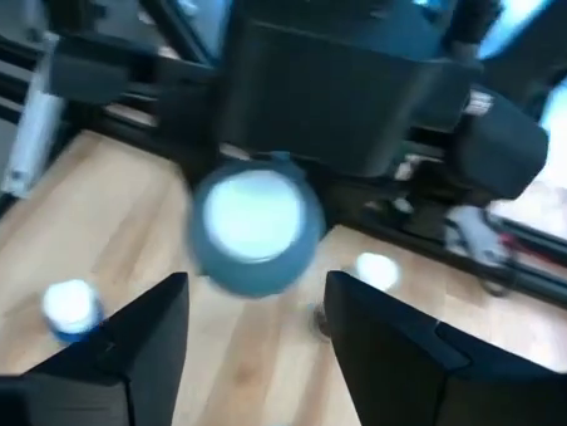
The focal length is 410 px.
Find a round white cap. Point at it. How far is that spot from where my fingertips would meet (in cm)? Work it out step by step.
Where the fingertips would meet: at (267, 292), depth ≈ 10.9 cm
Round white cap: at (256, 202), depth ≈ 12.6 cm
Ahead = object depth - fingertip depth = 12.6 - 10.9 = 1.7 cm
Right of the fingertips ≈ -0.2 cm
Down from the fingertips ≈ -2.5 cm
Distance = √(ahead² + right² + down²) = √(1.7² + (-0.2)² + (-2.5)²) = 3.0 cm
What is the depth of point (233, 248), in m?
0.125
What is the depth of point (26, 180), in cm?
38.5
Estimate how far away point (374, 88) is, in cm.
9.0
